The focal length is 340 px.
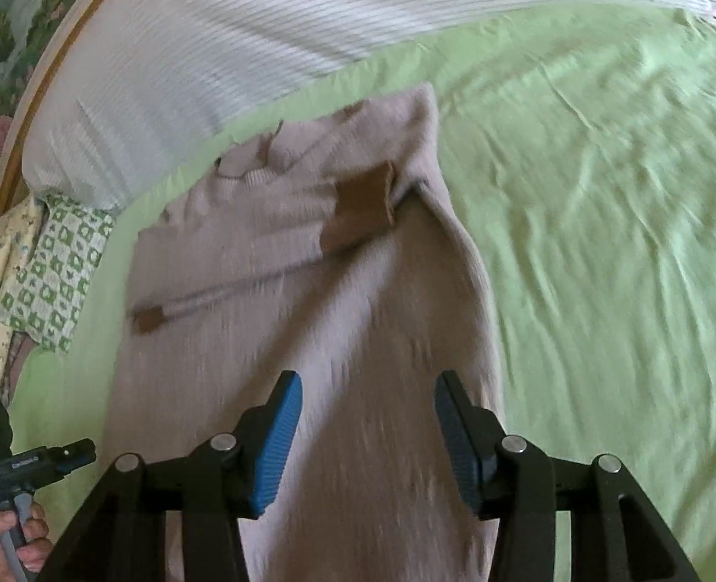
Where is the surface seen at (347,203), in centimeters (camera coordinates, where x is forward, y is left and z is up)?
(27.4, 0.9, 7.2)

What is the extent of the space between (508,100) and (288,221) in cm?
24.7

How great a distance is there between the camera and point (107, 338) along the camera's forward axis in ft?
1.374

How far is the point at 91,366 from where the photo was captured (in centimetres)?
40.4

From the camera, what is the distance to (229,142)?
1.462 feet

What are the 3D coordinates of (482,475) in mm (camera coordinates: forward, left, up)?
(68, -29, -43)

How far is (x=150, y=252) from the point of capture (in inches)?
17.00

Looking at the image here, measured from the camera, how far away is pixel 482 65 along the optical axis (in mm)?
304

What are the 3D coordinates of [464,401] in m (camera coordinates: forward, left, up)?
(0.092, -0.031, -0.032)

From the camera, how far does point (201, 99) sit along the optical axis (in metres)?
0.395

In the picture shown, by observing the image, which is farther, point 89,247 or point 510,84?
point 89,247

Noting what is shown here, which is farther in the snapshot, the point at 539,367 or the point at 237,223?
the point at 237,223

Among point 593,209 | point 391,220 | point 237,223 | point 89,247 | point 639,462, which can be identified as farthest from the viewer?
point 89,247

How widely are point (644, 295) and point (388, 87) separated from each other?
34.4cm

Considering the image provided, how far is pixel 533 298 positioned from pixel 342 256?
0.148 metres

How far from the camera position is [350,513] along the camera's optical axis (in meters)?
0.175

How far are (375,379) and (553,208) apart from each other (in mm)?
169

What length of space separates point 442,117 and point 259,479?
1.085 feet

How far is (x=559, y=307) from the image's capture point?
165 mm

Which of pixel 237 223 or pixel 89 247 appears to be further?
pixel 89 247

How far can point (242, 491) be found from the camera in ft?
0.214

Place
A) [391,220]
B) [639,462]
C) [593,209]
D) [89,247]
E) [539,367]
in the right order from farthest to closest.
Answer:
[89,247]
[391,220]
[593,209]
[539,367]
[639,462]

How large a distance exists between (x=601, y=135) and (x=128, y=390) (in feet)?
1.805
